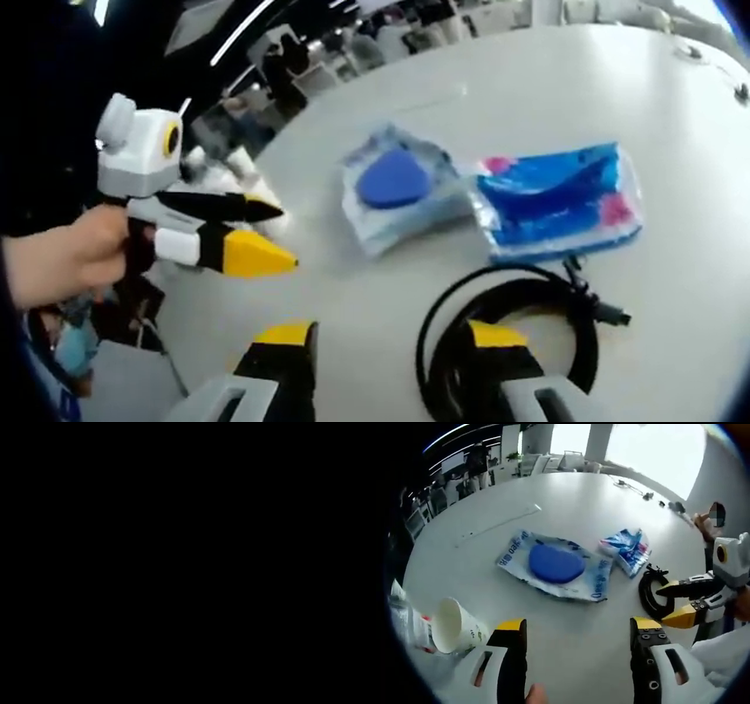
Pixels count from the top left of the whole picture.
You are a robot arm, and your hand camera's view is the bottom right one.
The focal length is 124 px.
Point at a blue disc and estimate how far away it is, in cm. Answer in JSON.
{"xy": [557, 564], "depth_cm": 22.2}
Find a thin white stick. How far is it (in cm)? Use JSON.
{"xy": [512, 518], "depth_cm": 31.7}
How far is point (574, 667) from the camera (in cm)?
13.4
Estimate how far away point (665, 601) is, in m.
0.214
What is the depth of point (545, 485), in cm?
53.7
